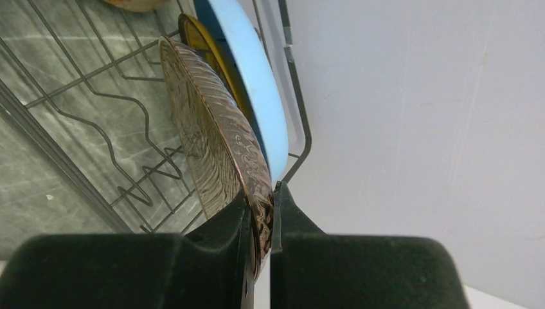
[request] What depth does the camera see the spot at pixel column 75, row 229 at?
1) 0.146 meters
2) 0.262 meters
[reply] 2
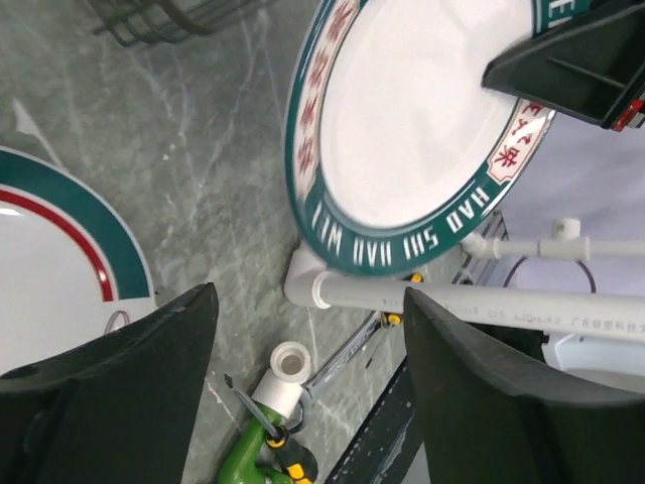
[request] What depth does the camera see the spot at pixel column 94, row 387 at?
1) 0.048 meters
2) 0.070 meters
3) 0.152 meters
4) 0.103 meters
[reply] 2
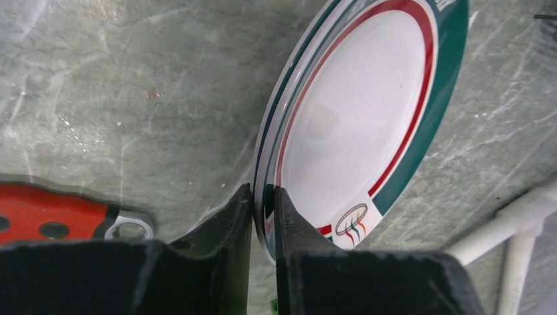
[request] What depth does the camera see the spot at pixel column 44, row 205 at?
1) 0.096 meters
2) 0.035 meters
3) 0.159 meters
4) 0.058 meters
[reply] 3
